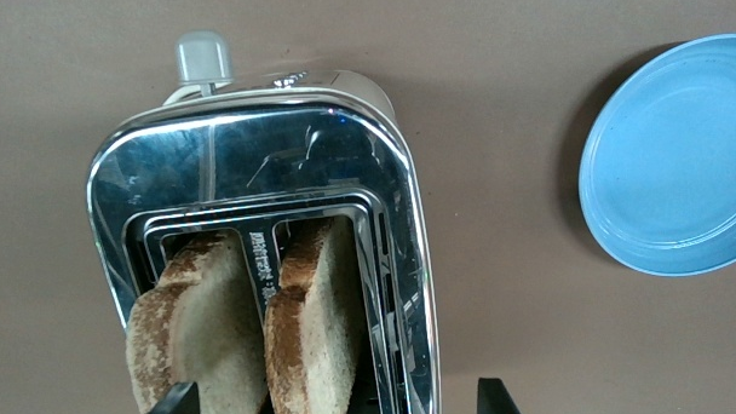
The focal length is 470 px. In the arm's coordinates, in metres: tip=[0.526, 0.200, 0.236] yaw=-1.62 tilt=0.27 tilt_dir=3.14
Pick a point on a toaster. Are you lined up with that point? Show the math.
Toaster: at (251, 156)
Spot straight below the gripper: (349, 281)
Offset right in the picture ≈ -0.038 m
Offset up in the picture ≈ 0.069 m
Picture right, in the arm's axes = (cos(yaw), sin(yaw)) = (cos(-1.62), sin(-1.62)) = (-0.049, -0.999)
Picture up, in the arm's axes = (-sin(yaw), cos(yaw)) = (0.999, -0.049)
Move = offset right × picture right + offset up × picture up = -0.038 × (-0.049, -0.999) + 0.069 × (0.999, -0.049) = (0.071, 0.035) m
Target = tip + move = (0.526, 0.200) + (0.071, 0.035) = (0.597, 0.235) m
Length of the move = √(0.071² + 0.035²) = 0.079 m
Lined up (within 0.02 m)? 0.079 ≥ 0.02, so no
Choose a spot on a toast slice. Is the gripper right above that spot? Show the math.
Toast slice: at (194, 329)
Spot straight below the gripper: (349, 281)
Offset right in the picture ≈ -0.065 m
Offset up in the picture ≈ -0.001 m
Picture right, in the arm's axes = (cos(yaw), sin(yaw)) = (cos(-1.62), sin(-1.62)) = (-0.049, -0.999)
Picture up, in the arm's axes = (-sin(yaw), cos(yaw)) = (0.999, -0.049)
Move = offset right × picture right + offset up × picture up = -0.065 × (-0.049, -0.999) + (-0.001) × (0.999, -0.049) = (0.002, 0.065) m
Target = tip + move = (0.526, 0.200) + (0.002, 0.065) = (0.528, 0.265) m
Length of the move = √(0.002² + 0.065²) = 0.065 m
Lined up (within 0.02 m)? 0.065 ≥ 0.02, so no
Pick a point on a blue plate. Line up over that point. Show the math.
Blue plate: at (667, 166)
Spot straight below the gripper: (349, 281)
Offset right in the picture ≈ 0.262 m
Offset up in the picture ≈ 0.011 m
Picture right, in the arm's axes = (cos(yaw), sin(yaw)) = (cos(-1.62), sin(-1.62)) = (-0.049, -0.999)
Picture up, in the arm's axes = (-sin(yaw), cos(yaw)) = (0.999, -0.049)
Move = offset right × picture right + offset up × picture up = 0.262 × (-0.049, -0.999) + 0.011 × (0.999, -0.049) = (-0.002, -0.262) m
Target = tip + move = (0.526, 0.200) + (-0.002, -0.262) = (0.524, -0.062) m
Length of the move = √((-0.002)² + (-0.262)²) = 0.262 m
Lined up already (within 0.02 m)? 0.262 ≥ 0.02, so no
